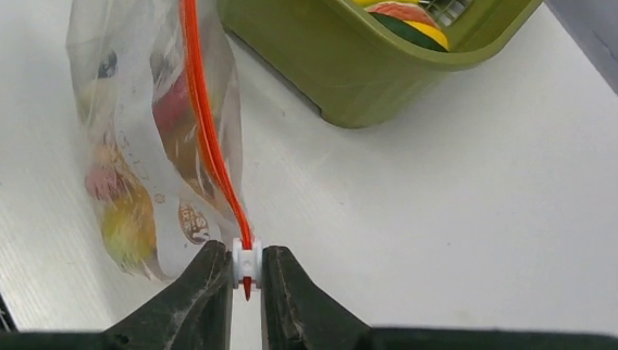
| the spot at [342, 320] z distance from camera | 8.4 centimeters |
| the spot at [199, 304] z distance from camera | 8.9 centimeters |
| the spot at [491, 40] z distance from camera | 37.4 centimeters |
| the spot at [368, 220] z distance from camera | 46.8 centimeters |
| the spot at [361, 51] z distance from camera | 35.9 centimeters |
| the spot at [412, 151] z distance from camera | 51.0 centimeters |
